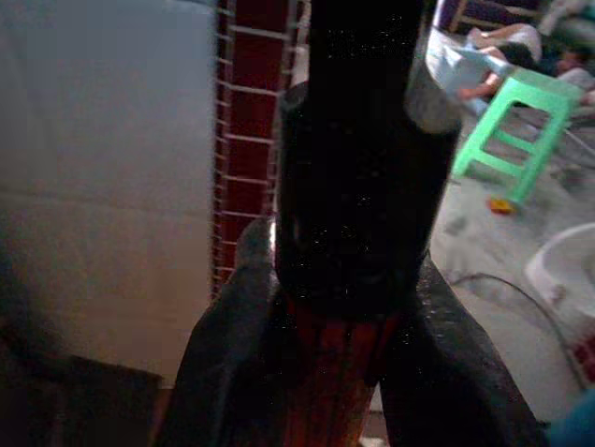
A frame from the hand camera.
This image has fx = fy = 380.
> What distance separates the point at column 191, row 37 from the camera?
32.2 centimetres
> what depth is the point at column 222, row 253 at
47.8 centimetres
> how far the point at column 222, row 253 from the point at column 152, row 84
21.1 centimetres
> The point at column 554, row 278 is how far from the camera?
107.1 centimetres
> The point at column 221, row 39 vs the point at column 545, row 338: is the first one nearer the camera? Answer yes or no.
yes
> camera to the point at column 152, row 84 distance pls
35.2 centimetres
